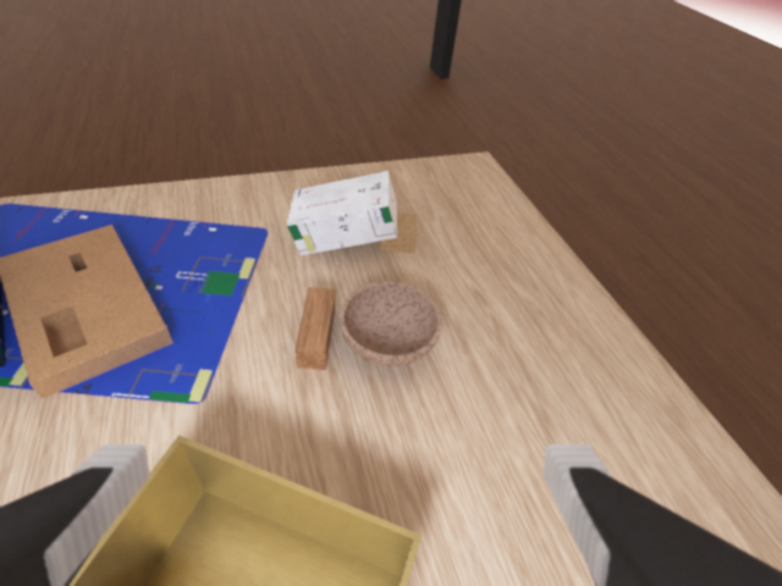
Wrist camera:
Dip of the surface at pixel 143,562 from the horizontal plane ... 90 deg
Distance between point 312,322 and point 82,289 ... 24.4cm
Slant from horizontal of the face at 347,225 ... 90 deg
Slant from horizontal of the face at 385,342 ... 0 deg
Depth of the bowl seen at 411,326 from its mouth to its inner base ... 3.7cm
